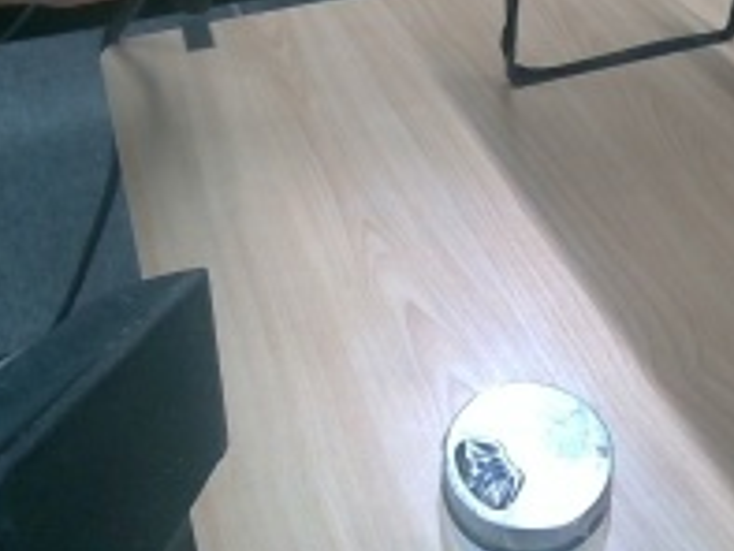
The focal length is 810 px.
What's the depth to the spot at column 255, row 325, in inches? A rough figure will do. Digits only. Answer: 22
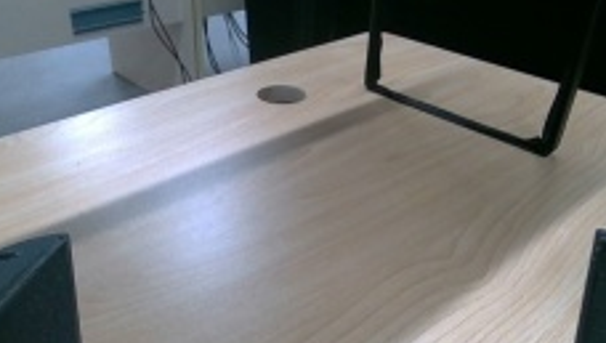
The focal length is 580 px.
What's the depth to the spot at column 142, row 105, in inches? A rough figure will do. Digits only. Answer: 28
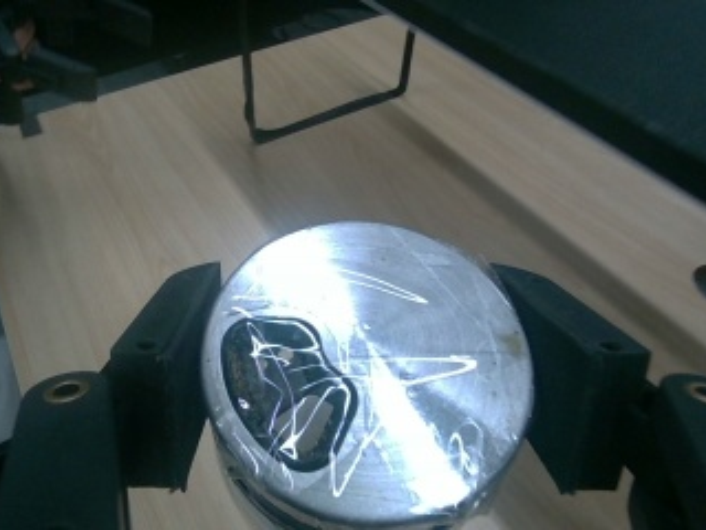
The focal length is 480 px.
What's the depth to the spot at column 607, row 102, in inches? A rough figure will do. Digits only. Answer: 11
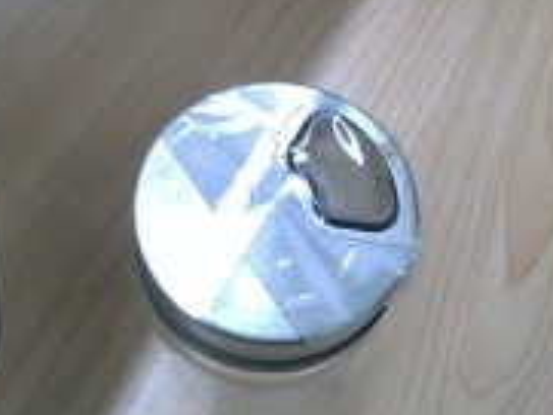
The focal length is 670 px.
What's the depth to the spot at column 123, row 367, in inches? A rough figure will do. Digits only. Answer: 10
